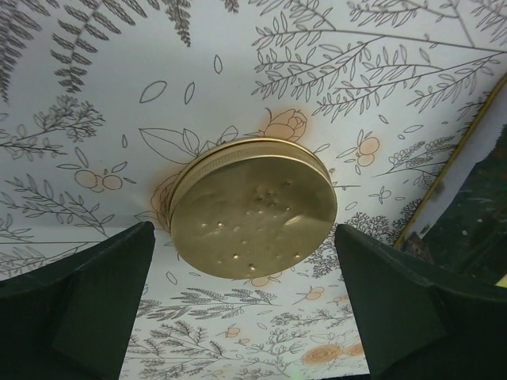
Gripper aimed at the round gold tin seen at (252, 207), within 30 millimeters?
yep

